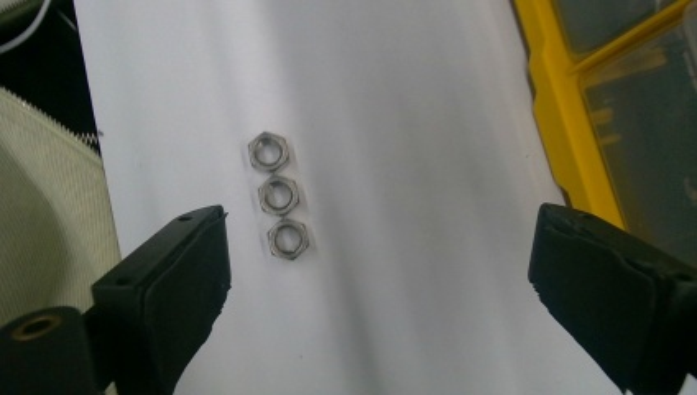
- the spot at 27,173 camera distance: 0.206 m
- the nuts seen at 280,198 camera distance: 0.203 m
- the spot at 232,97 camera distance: 0.206 m
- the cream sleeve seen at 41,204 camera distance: 0.211 m
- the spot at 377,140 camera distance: 0.212 m
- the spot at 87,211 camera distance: 0.213 m
